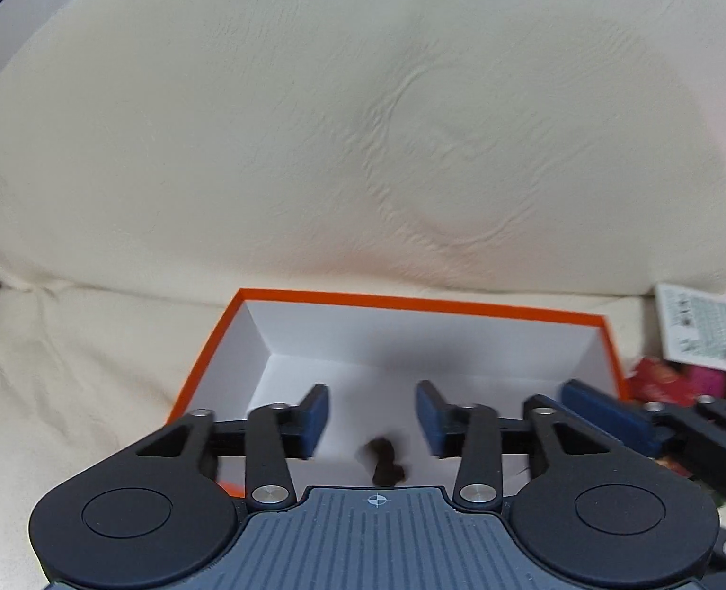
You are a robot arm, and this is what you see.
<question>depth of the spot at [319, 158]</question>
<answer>About 12.1 inches.</answer>
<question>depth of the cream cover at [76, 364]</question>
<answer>About 14.7 inches.</answer>
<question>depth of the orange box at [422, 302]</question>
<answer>About 10.8 inches.</answer>
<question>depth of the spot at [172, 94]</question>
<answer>About 11.4 inches.</answer>
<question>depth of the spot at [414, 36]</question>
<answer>About 9.0 inches.</answer>
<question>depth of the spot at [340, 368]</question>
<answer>About 13.5 inches.</answer>
